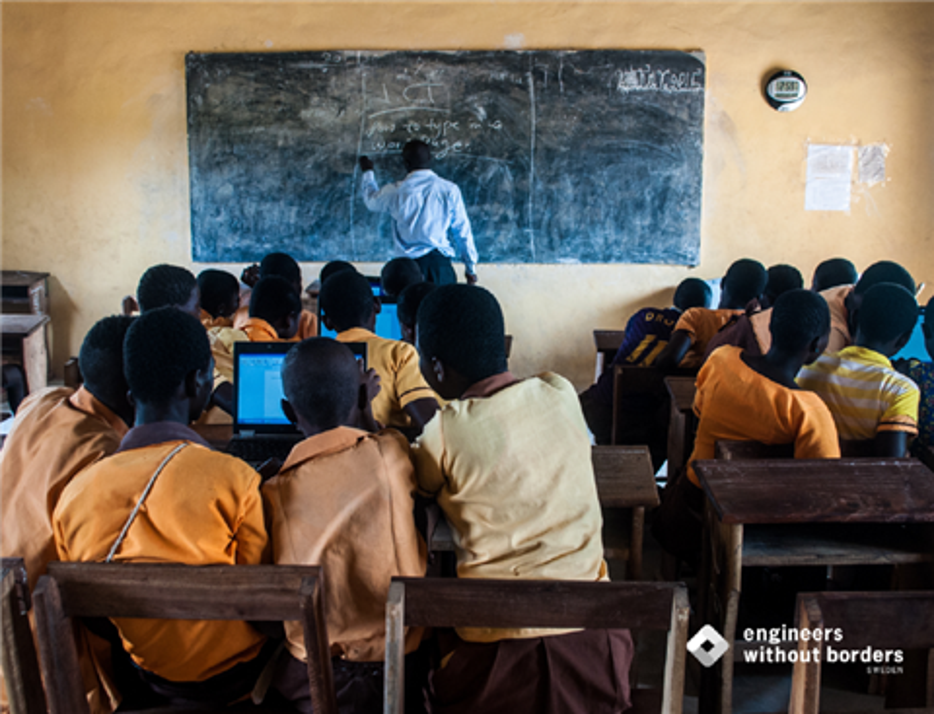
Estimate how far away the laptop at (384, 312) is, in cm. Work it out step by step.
Opposite edges: (318, 307), (396, 307)
Real size ≈ 30.6 cm
Size in the image = 396 - 318 = 78 px
Focal length ≈ 780 px
Distance from the camera = focal length · real size / size in the image = 780 · 30.6 / 78 = 306.0 cm
